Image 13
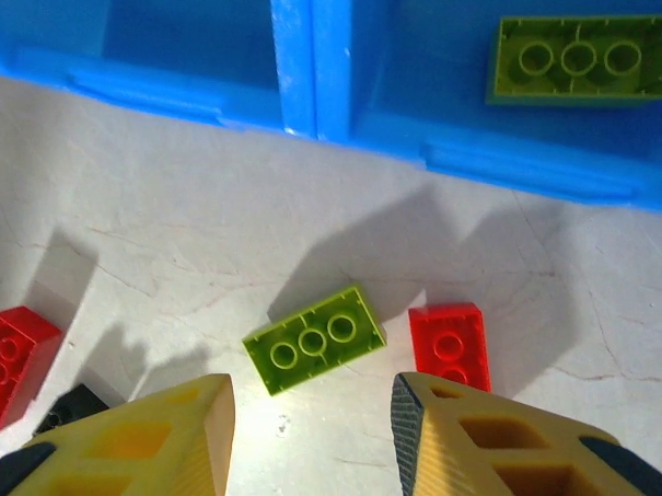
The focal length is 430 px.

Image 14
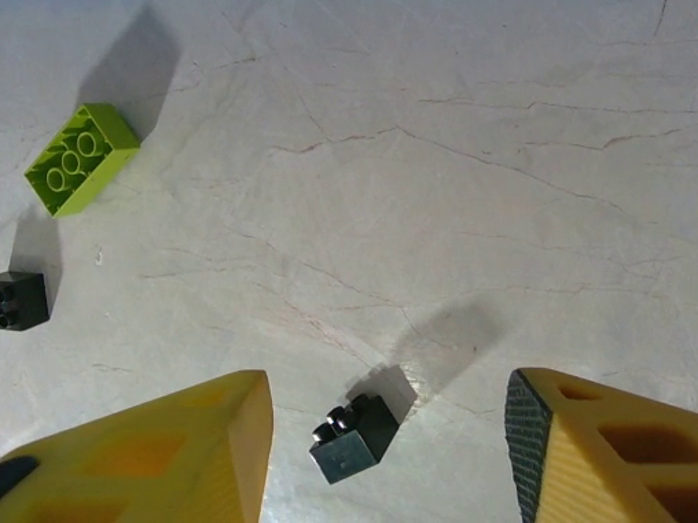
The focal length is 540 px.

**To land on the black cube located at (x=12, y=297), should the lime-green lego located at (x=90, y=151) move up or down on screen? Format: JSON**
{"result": "down"}

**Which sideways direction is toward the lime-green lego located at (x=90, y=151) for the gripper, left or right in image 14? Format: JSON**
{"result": "left"}

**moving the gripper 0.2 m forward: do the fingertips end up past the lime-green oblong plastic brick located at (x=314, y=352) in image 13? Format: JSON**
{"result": true}

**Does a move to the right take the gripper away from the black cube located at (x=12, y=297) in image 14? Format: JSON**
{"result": true}

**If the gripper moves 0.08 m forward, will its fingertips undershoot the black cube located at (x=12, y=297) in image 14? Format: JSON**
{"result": true}

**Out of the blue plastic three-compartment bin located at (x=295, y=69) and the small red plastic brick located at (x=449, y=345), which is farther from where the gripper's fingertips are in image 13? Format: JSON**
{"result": "small red plastic brick"}

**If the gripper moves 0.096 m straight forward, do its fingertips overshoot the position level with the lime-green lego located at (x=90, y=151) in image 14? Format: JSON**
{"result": false}

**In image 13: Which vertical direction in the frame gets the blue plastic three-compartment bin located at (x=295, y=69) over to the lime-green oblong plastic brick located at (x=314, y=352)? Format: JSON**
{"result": "down"}

